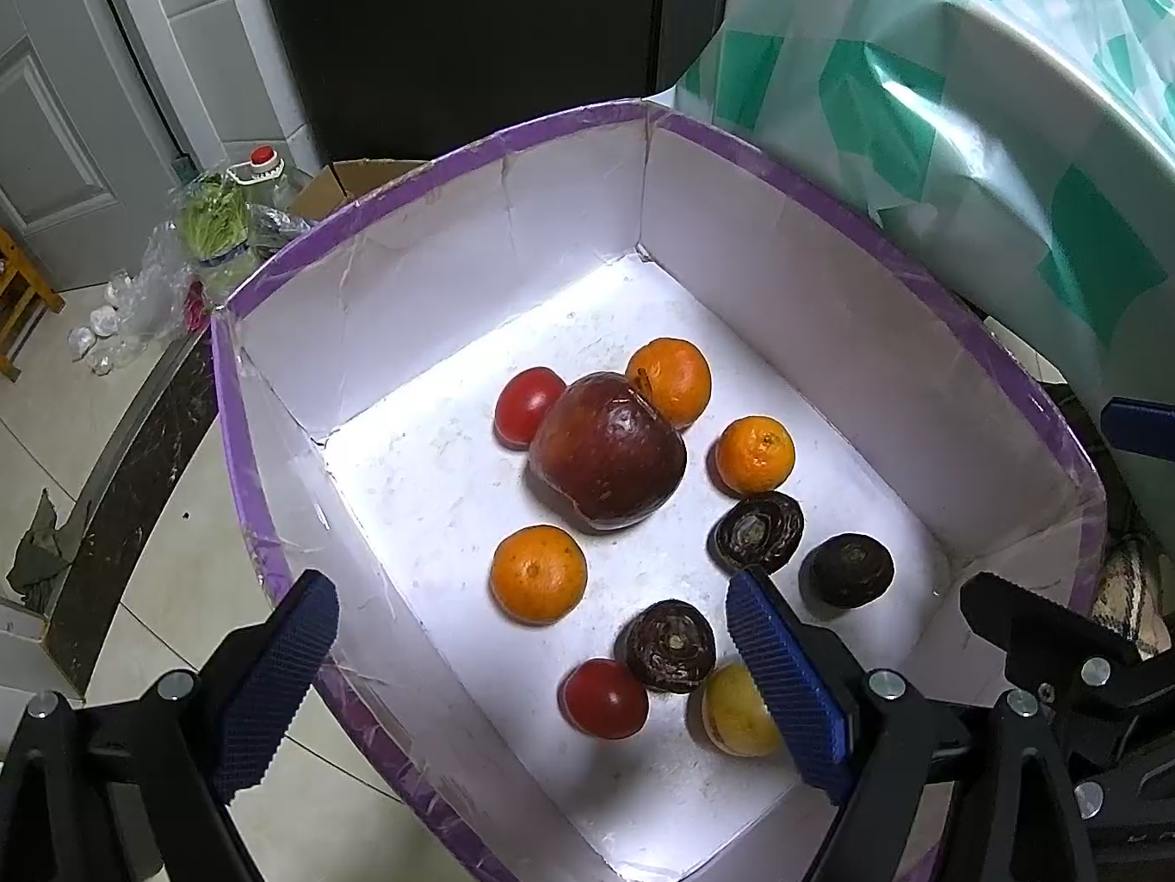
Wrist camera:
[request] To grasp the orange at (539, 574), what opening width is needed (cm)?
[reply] About 3.9 cm, judging by the image.
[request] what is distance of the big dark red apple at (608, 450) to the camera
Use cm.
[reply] Looks like 19.1 cm.
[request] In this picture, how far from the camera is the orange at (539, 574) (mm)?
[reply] Maybe 194 mm.
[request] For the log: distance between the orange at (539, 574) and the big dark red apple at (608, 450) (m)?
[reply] Straight line: 0.052 m.
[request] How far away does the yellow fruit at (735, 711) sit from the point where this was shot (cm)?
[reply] Estimated at 16.3 cm.
